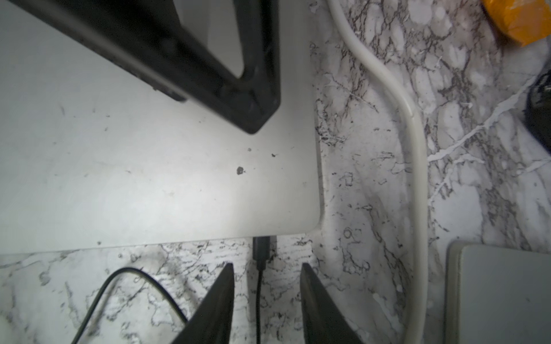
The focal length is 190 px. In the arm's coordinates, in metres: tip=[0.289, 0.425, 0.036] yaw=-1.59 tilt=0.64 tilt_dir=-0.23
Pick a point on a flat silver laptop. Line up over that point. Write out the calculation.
Flat silver laptop: pixel (149, 179)
Spot straight below the gripper: (265, 266)
Error right in the image ~ -0.063 m
Error up in the image ~ 0.044 m
Image right, in the arm's axes = (cos(yaw), sin(yaw)) = (cos(-1.59), sin(-1.59)) = (-0.019, -1.000)
Image up, in the arm's axes = (-sin(yaw), cos(yaw)) = (1.000, -0.019)
Move = error right * image right + error up * image up = -0.063 * (-0.019, -1.000) + 0.044 * (1.000, -0.019) = (0.045, 0.062) m
Target = tip + move = (0.289, 0.425) + (0.045, 0.062) = (0.334, 0.487) m
Length of the move = sqrt(0.045**2 + 0.062**2) = 0.077 m
Lined up before the move (within 0.02 m)? 0.077 >= 0.02, so no
